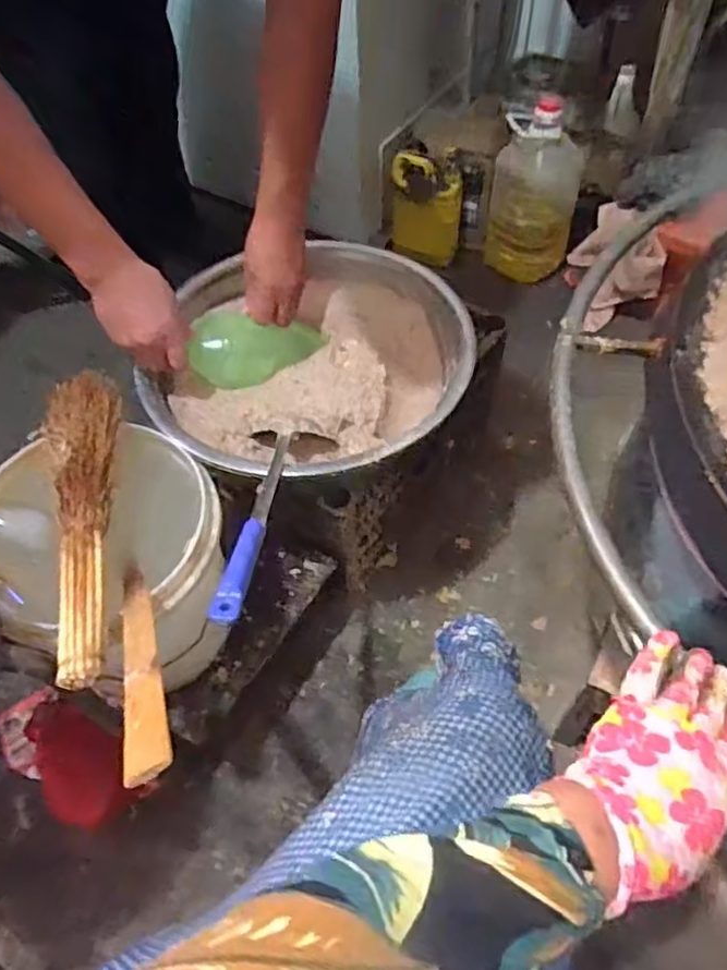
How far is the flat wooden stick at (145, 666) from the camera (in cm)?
55.3
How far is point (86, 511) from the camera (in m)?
0.651
